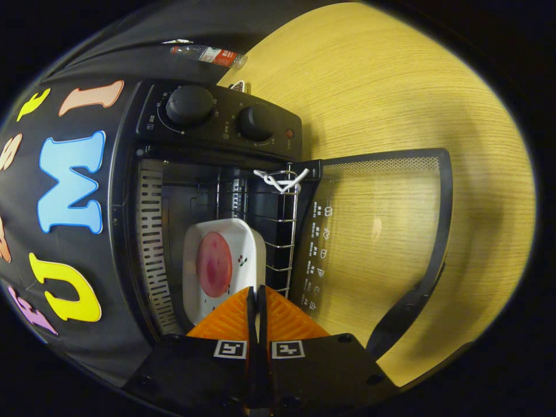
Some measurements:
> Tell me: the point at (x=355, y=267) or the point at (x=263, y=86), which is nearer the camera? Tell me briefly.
The point at (x=355, y=267).
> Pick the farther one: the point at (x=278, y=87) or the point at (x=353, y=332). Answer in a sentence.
The point at (x=278, y=87) is deeper.
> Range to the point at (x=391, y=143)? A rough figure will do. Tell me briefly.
Approximately 14 cm.
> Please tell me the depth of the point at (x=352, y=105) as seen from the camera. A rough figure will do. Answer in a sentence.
The depth is 16 cm.
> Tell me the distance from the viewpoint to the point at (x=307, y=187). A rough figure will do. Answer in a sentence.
The depth is 18 cm.
